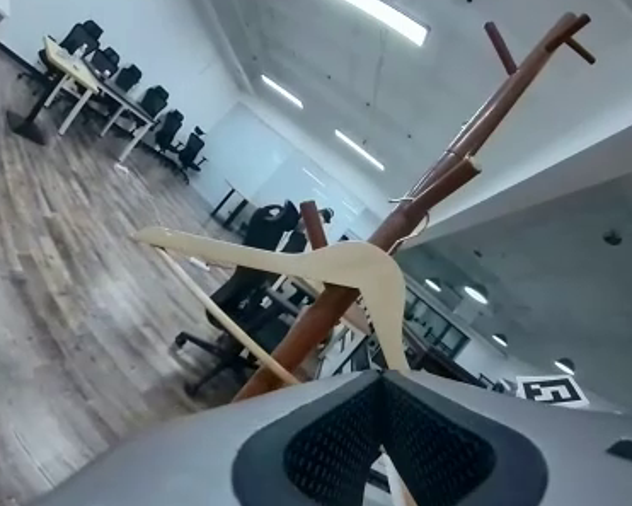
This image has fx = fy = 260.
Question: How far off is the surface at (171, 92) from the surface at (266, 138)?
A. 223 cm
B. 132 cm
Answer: A

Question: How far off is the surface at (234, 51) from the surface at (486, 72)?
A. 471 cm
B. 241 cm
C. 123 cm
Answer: A

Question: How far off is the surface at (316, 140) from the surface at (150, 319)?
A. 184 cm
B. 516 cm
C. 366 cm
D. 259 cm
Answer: B

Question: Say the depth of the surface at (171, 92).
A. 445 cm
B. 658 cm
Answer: A

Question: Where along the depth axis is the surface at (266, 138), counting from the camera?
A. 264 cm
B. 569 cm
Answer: B

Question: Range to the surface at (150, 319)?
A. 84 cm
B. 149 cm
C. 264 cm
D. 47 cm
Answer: B

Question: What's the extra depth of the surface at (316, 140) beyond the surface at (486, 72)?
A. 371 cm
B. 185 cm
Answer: A

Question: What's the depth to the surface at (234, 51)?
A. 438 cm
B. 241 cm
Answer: A

